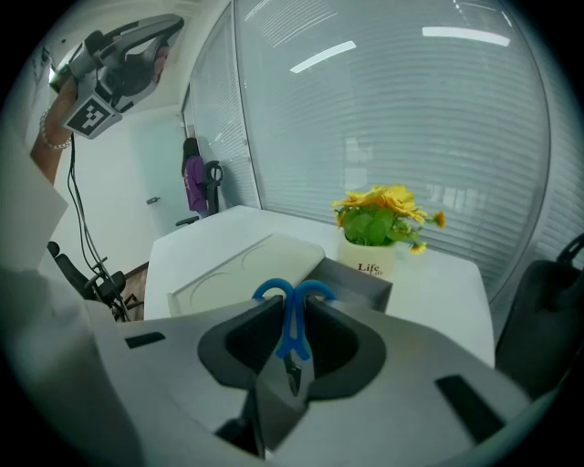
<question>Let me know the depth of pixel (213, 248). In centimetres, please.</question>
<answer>44.3cm</answer>
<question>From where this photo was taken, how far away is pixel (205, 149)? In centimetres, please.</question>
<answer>104.9cm</answer>
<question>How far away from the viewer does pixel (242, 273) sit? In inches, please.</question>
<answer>8.3in</answer>
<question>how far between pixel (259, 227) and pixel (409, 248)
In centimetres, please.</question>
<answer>49.9cm</answer>
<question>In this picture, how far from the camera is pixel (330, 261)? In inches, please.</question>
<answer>8.8in</answer>
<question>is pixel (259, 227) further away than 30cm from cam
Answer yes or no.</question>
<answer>yes</answer>
